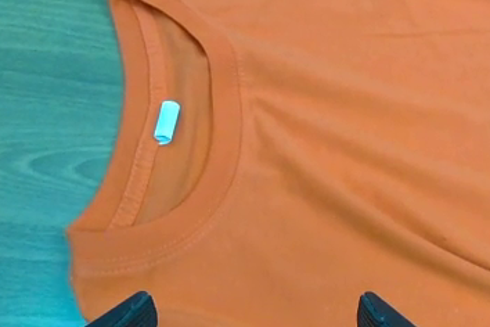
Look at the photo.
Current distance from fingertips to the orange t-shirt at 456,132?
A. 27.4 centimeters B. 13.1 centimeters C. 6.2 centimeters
A
